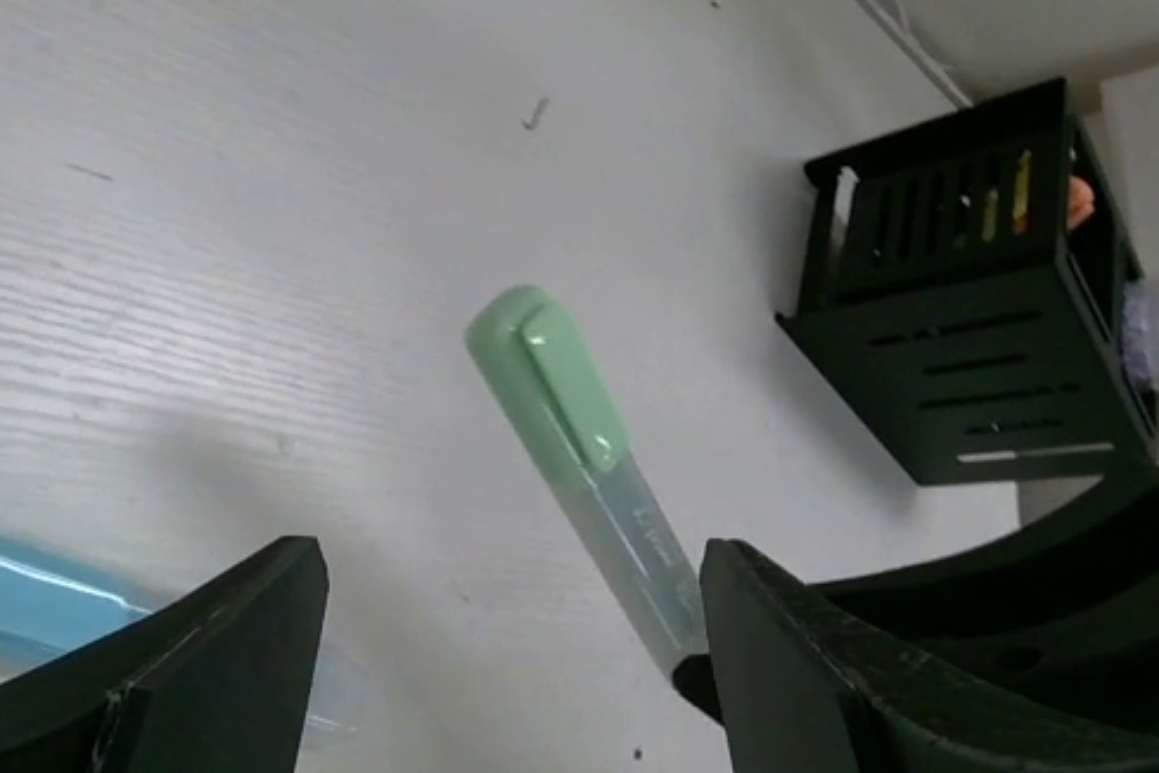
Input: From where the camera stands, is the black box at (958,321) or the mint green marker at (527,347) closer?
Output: The mint green marker
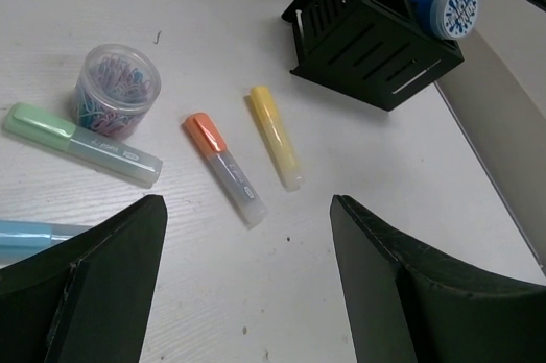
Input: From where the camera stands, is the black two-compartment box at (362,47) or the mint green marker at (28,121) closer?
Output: The mint green marker
